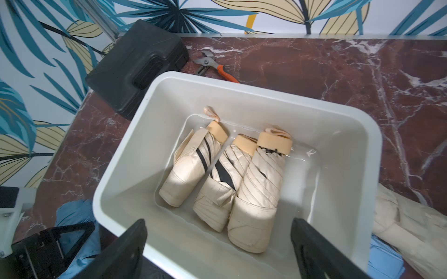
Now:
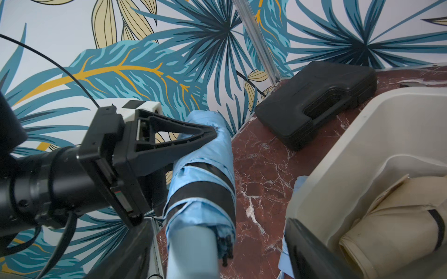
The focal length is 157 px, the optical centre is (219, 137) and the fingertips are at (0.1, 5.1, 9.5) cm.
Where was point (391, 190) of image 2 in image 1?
[183, 143]
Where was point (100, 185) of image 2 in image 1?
out of view
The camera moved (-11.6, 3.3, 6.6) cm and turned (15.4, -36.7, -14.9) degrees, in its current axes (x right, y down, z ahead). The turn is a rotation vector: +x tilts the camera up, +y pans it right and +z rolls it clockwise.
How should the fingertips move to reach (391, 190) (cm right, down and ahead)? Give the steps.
Same point in image 1: (183, 143)
Lens distortion: small
Without the rotation = (183, 143) rotated by (-15.4, 36.7, 14.9) degrees = (282, 193)
Disparity in x = 282 - 391 = -109 px
Pixels from centre = 282 - 219 = 63 px
Depth = (focal length · move right - pixels from centre · move ahead) / disparity = (157 · (-11.6) - 63 · 6.6) / (-109) = (-1821.2 - 415.8) / (-109) = -2237 / (-109) = 20.5 cm
Right of the camera ≈ 22.5 cm
Down from the camera ≈ 6.6 cm
Offset = (right, down, depth) - fingertips = (22.5, 6.6, 20.5) - (0.1, 5.1, 9.5) = (22.4, 1.5, 11.0) cm
Between the fingers? no
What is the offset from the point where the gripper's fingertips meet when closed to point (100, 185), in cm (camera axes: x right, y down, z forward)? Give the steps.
Same point in image 1: out of view, so can't triangulate
Estimated depth ≈ 11.8 cm
Right of the camera ≈ -9.0 cm
Down from the camera ≈ 3.4 cm
Offset = (right, down, depth) - fingertips = (-9.0, 3.4, 11.8) - (0.1, 5.1, 9.5) = (-9.1, -1.7, 2.3) cm
Between the fingers? no
